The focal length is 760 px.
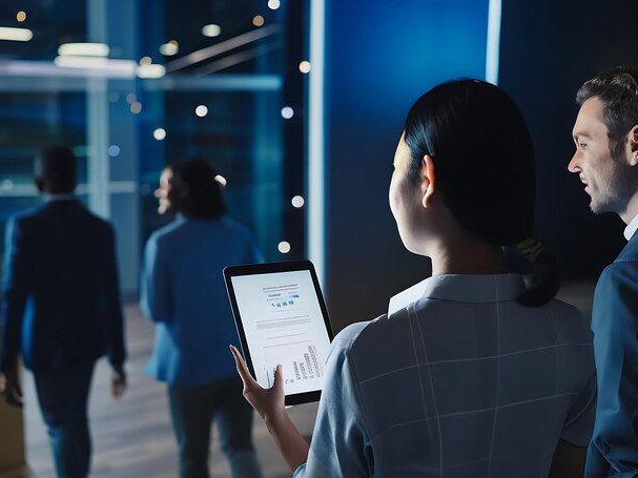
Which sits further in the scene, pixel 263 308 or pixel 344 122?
pixel 344 122

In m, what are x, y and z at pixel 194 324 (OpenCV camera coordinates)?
(-0.46, 0.32, 2.85)

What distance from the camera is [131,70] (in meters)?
2.82

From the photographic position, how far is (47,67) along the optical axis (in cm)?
264

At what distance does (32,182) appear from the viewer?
2.59m

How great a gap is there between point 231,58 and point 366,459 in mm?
2351

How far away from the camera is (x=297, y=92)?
2990 millimetres

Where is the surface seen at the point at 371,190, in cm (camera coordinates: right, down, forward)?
(21, -19, 301)

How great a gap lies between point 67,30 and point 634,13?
2021 mm

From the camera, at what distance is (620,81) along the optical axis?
1.64 meters

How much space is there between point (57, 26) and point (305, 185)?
1075 millimetres

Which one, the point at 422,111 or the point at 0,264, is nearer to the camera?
the point at 422,111

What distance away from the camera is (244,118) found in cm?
304

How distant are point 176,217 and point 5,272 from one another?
616mm

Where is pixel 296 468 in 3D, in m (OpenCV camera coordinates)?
(-0.03, 0.31, 1.01)

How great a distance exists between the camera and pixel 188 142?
9.50 ft

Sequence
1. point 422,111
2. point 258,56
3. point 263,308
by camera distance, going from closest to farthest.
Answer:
1. point 422,111
2. point 263,308
3. point 258,56

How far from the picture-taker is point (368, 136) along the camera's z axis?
2971mm

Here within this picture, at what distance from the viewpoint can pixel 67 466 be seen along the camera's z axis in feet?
9.08

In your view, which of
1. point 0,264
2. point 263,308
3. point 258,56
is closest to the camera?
point 263,308

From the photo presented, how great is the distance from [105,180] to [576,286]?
70.9 inches

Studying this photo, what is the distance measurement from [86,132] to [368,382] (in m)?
2.15

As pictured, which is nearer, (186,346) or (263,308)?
(263,308)
